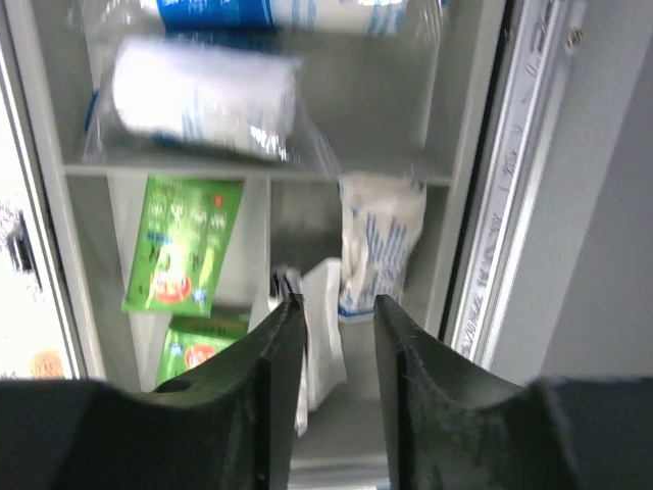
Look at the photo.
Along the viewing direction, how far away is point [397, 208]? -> 0.153 metres
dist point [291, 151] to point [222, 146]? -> 0.024 metres
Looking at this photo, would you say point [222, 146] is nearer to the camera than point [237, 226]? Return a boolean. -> True
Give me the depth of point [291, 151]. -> 0.150 metres
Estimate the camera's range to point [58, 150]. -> 0.140 metres
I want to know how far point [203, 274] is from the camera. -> 0.178 metres
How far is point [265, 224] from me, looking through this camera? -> 0.175 metres
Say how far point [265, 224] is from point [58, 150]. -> 0.073 metres
